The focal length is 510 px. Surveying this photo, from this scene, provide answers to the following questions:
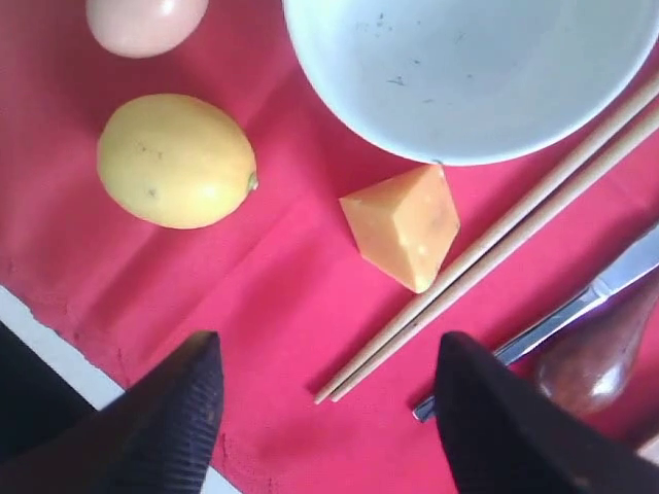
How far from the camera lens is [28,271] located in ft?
0.901

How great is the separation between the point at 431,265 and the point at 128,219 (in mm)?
158

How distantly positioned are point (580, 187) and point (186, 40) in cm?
19.0

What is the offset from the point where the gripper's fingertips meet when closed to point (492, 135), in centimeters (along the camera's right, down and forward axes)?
(6.0, -6.7, 7.0)

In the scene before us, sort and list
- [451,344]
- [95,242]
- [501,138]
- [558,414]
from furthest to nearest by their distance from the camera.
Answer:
[95,242]
[501,138]
[451,344]
[558,414]

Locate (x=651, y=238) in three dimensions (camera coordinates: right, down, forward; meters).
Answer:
(0.143, 0.005, 0.227)

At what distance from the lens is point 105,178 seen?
0.210 m

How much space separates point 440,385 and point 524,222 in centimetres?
14.1

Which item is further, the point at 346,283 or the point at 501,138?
the point at 346,283

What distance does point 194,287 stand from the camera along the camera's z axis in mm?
267

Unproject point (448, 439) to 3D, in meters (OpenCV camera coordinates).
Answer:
(0.026, 0.046, 0.109)

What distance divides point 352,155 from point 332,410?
0.449 ft

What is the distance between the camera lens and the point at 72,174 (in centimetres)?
25.9

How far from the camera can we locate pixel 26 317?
0.946 ft

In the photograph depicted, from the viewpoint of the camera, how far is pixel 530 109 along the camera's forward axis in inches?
7.56

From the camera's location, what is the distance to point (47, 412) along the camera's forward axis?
305mm

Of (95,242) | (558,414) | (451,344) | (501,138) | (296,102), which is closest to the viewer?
(558,414)

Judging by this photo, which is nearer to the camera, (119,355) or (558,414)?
(558,414)

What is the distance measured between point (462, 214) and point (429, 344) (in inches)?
2.71

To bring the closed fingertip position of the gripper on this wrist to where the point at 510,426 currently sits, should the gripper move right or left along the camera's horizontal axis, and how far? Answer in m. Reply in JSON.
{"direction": "right", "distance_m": 0.027}

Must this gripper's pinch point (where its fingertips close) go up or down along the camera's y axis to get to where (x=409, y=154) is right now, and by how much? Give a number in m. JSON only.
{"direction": "up", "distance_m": 0.060}

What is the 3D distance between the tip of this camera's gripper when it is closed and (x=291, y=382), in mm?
163

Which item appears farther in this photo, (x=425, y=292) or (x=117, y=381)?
(x=117, y=381)

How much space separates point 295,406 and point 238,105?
16.1 centimetres

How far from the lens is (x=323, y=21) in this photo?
0.656ft

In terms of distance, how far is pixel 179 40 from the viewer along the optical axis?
224mm

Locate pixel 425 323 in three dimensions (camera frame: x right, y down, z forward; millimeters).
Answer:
(49, 49, 252)
